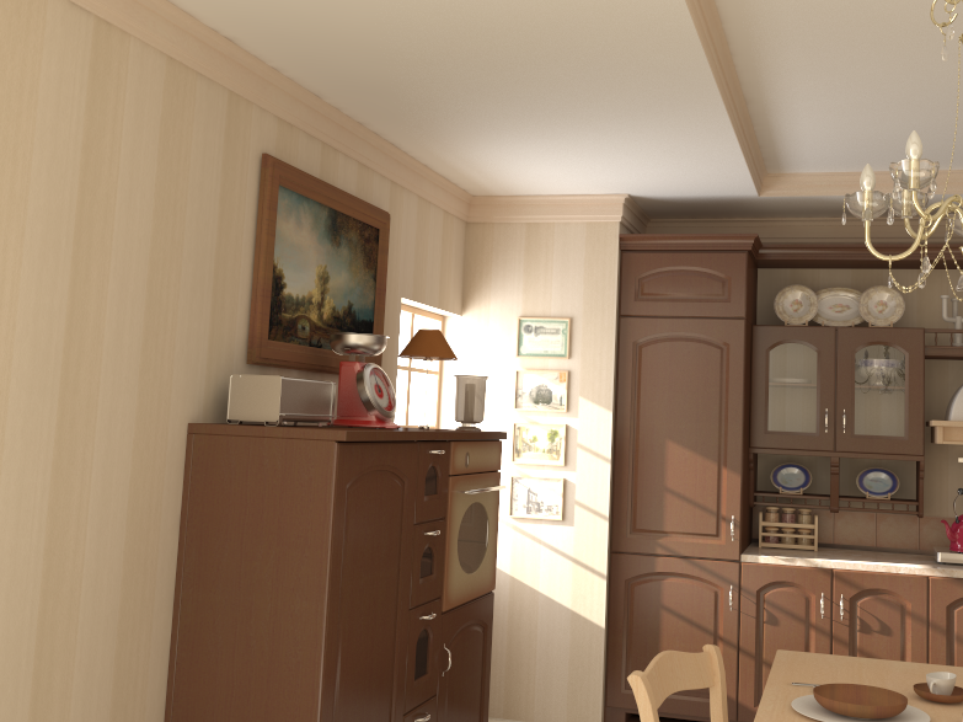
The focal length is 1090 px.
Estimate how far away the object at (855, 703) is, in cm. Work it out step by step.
Opposite edges: (813, 693), (905, 707)
Actual size ≈ 20.9 cm
Size in pixels = √((905 - 813)² + (707 - 693)²) = 93 px
Depth = focal length · actual size / size in pixels = 1090 · 20.9 / 93 = 245.0 cm
